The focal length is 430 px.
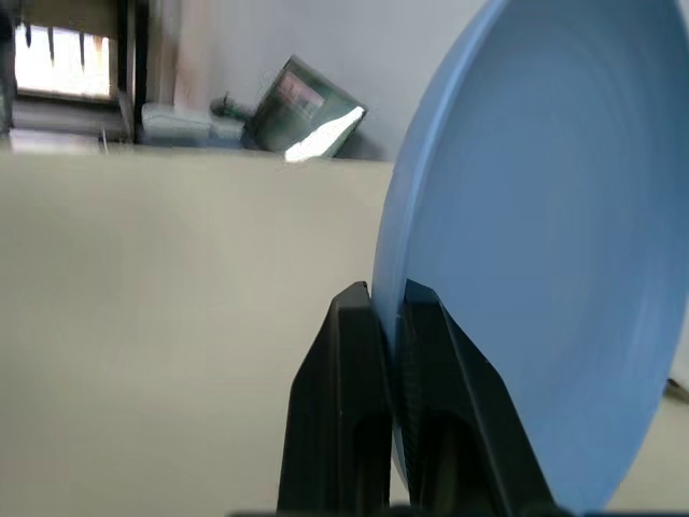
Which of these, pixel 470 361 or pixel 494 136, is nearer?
pixel 470 361

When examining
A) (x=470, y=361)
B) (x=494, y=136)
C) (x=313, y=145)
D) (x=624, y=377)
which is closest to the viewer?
(x=470, y=361)

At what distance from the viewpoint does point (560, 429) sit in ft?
0.537

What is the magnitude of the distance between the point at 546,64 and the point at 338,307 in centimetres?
10.3

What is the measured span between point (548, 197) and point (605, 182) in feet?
0.125

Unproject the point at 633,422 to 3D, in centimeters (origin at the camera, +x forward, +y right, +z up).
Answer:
(17.1, 12.0, -6.7)

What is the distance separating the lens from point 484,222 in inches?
4.93

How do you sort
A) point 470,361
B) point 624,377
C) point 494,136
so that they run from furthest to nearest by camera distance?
point 624,377 > point 494,136 > point 470,361

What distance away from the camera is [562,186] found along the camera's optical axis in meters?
0.148

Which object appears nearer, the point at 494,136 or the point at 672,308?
the point at 494,136

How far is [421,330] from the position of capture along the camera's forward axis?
0.073 meters

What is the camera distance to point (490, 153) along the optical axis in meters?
0.121

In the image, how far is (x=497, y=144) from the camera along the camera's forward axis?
0.122m

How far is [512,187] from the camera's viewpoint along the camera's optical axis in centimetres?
13.0

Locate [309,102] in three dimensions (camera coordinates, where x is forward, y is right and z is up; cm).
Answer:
(89.3, -6.3, 32.9)

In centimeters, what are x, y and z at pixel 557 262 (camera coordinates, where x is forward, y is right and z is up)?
(15.7, 8.1, -0.1)

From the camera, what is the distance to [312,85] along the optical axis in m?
0.899

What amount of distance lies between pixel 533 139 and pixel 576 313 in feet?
0.267

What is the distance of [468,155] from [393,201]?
0.149ft

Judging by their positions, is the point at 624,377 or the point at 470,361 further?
the point at 624,377

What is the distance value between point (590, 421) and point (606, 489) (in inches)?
0.95

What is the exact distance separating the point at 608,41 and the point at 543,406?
13.2cm

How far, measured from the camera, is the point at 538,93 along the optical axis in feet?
0.417
